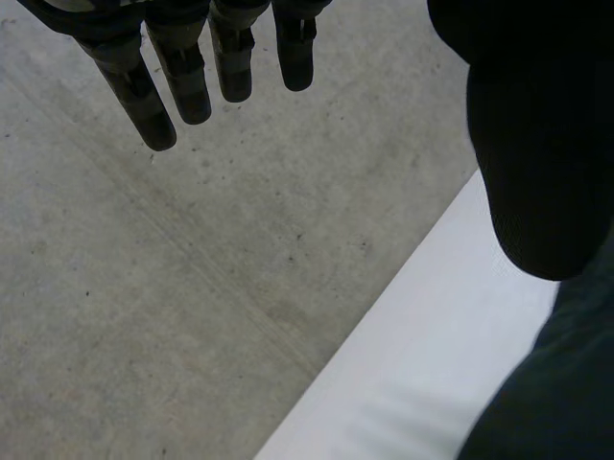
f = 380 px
what is distance of the surface at (114, 105) to the camera
I need it in cm. Just the number.
56.2
what is distance of the surface at (33, 56) to the camera
I need it in cm. Just the number.
53.9
what is distance of the surface at (82, 339) to the camera
I need it in cm. Just the number.
48.2
